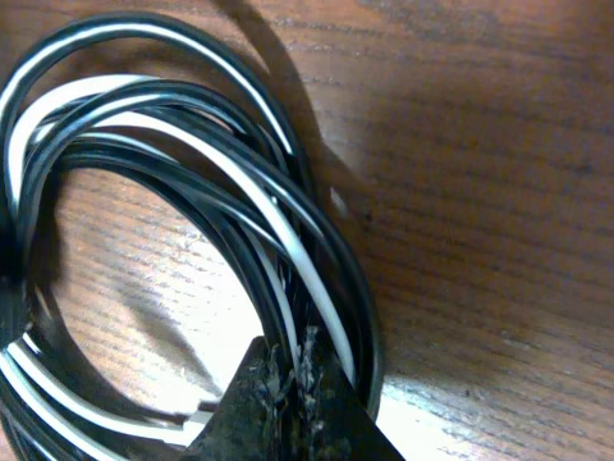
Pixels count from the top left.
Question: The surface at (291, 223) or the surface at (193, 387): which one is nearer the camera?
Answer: surface at (291, 223)

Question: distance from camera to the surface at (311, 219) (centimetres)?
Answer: 8.2

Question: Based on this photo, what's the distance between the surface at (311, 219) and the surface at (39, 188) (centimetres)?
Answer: 6.9

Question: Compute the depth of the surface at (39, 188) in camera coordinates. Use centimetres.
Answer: 9.7

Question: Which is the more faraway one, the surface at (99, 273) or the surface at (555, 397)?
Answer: surface at (99, 273)

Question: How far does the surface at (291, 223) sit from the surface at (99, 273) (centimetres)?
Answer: 5.8

